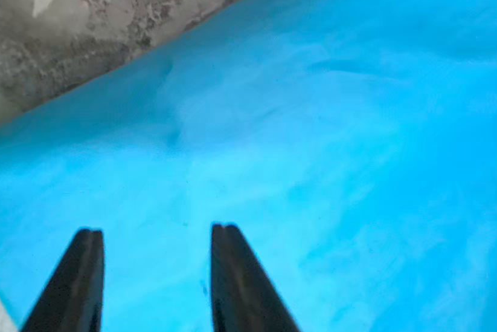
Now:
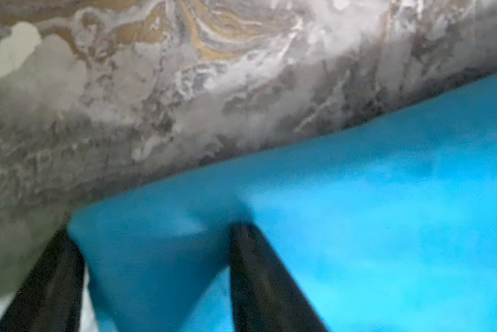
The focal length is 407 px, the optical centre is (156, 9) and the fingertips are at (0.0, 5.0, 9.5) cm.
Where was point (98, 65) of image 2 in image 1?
[95, 3]
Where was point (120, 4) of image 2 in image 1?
out of view
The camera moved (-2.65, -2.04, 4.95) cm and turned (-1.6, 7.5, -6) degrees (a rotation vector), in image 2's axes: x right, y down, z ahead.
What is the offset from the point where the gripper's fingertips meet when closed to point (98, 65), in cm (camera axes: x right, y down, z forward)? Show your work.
In image 1: (95, 3)
Lens distortion: small
Corrected for the turn = (95, 3) rotated by (1.6, -7.5, 6) degrees = (41, -18)
Parallax in y = -18 - 65 = -83 px
Pixels from centre = -18 - 9 = -27 px
Depth = (focal length * move down - pixels from centre * move ahead) / parallax = (407 * (-2.04) - (-27) * 4.95) / (-83) = (-830.28 - (-133.65)) / (-83) = -696.63 / (-83) = 8.4 cm
Right of the camera = (x - centre x) * depth / focal length = (98 - 156) * 8.4 / 407 = -1.2 cm
Down from the camera = (y - centre y) * depth / focal length = (65 - 9) * 8.4 / 407 = 1.2 cm
From the fingertips = (right, down, depth) - fingertips = (-1.2, 1.2, 8.4) - (0.0, 5.0, 9.5) = (-1.2, -3.8, -1.1) cm
Would the fingertips close on that exact spot? no
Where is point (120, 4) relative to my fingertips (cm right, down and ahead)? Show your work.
In image 1: out of view, so can't triangulate
Estimated depth ≈ 8.8 cm
Right of the camera = (x - centre x) * depth / focal length = (120 - 156) * 8.8 / 407 = -0.8 cm
Down from the camera = (y - centre y) * depth / focal length = (4 - 9) * 8.8 / 407 = -0.1 cm
From the fingertips = (right, down, depth) - fingertips = (-0.8, -0.1, 8.8) - (0.0, 5.0, 9.5) = (-0.8, -5.1, -0.7) cm
Would the fingertips close on that exact spot? no
